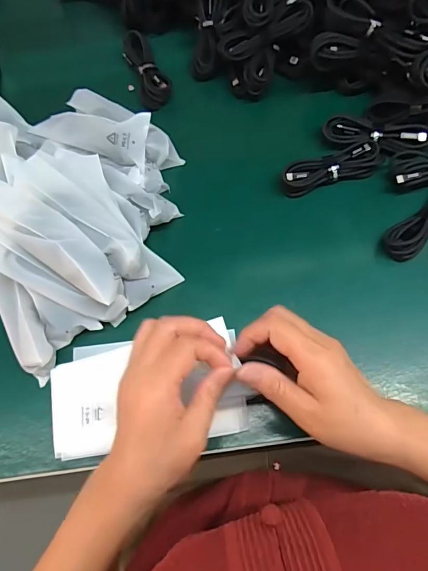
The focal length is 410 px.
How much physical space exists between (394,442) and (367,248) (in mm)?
213

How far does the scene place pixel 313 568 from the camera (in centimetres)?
20.6

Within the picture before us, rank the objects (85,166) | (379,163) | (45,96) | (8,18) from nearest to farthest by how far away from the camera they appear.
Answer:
(85,166) < (379,163) < (45,96) < (8,18)

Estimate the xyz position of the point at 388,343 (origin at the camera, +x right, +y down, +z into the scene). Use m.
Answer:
(0.167, 0.055, 0.389)

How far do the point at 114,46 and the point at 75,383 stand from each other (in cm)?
44.9

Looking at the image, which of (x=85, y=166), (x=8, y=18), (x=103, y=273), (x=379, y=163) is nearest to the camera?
(x=103, y=273)

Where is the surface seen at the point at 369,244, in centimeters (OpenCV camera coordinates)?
(16.5, -4.3, 43.0)

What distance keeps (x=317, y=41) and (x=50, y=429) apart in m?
0.47

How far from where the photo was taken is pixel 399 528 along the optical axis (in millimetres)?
214

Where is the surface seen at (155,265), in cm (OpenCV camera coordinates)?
(-5.8, -1.9, 40.3)

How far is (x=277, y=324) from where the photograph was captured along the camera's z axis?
29.1 cm

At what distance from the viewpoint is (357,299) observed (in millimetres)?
415

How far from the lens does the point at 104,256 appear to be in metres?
0.36

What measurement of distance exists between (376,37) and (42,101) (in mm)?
404

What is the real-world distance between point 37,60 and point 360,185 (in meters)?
0.47

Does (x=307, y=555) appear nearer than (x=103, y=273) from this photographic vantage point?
Yes

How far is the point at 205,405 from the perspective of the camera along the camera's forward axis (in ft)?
0.94

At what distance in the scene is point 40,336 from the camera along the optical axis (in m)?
0.38

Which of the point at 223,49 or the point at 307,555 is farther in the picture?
the point at 223,49

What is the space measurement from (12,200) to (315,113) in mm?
367

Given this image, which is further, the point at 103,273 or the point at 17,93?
the point at 17,93

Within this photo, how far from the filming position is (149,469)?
0.26 meters

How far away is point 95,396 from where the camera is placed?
0.38 metres
